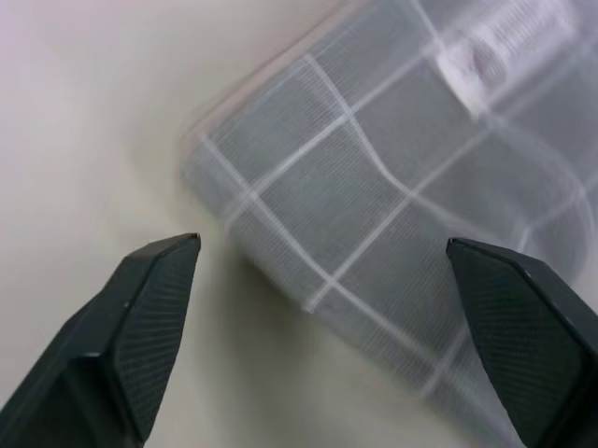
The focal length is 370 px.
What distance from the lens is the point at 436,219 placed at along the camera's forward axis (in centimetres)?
11.3

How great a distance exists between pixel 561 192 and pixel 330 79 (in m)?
0.08

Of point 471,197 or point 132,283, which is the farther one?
point 471,197

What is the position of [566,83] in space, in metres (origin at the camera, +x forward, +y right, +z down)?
(0.123, 0.091, -0.048)

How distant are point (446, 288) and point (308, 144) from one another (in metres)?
0.06

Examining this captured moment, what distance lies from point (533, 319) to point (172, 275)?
0.07 meters

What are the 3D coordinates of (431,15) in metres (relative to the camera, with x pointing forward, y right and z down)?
(0.125, 0.046, -0.072)

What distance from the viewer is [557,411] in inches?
2.39

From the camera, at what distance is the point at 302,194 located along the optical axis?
0.11 metres

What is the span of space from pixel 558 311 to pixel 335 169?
0.07 m

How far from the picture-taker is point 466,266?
0.09 m

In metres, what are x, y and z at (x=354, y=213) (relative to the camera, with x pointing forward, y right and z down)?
(0.111, 0.017, -0.004)

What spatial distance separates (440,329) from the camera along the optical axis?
0.10 meters

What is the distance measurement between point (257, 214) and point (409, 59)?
7.2 centimetres

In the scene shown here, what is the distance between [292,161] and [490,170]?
0.06 m

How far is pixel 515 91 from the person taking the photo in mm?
122

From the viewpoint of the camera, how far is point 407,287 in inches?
4.16

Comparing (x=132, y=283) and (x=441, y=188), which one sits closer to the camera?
(x=132, y=283)

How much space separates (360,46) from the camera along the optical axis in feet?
0.39

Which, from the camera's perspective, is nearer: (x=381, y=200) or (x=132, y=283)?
(x=132, y=283)

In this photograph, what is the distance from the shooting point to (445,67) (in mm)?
119
